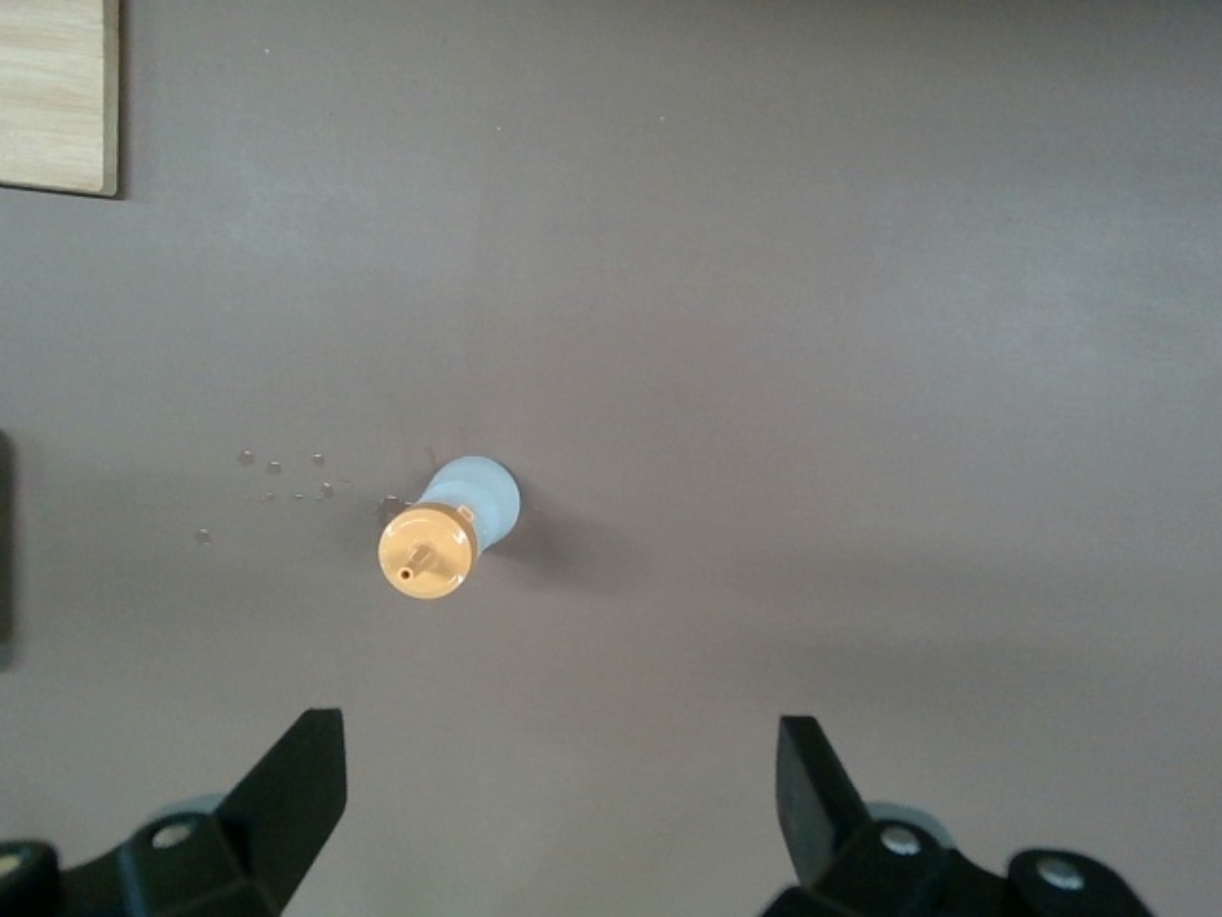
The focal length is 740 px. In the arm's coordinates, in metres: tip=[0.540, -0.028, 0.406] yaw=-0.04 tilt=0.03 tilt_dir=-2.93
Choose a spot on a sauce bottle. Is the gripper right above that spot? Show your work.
Sauce bottle: at (445, 528)
Going straight down, the gripper lands at: (611, 474)
Gap right in the image ~ -0.088 m
Gap up in the image ~ -0.007 m
Image right, in the arm's axes = (cos(yaw), sin(yaw)) = (cos(-0.04), sin(-0.04)) = (0.999, -0.040)
Image up, in the arm's axes = (-sin(yaw), cos(yaw)) = (0.040, 0.999)
Move = gap right * image right + gap up * image up = -0.088 * (0.999, -0.040) + (-0.007) * (0.040, 0.999) = (-0.088, -0.003) m
Target = tip + move = (0.540, -0.028) + (-0.088, -0.003) = (0.452, -0.031) m
Length of the move = sqrt((-0.088)**2 + (-0.003)**2) = 0.088 m
Lined up (within 0.02 m)? 0.088 >= 0.02, so no
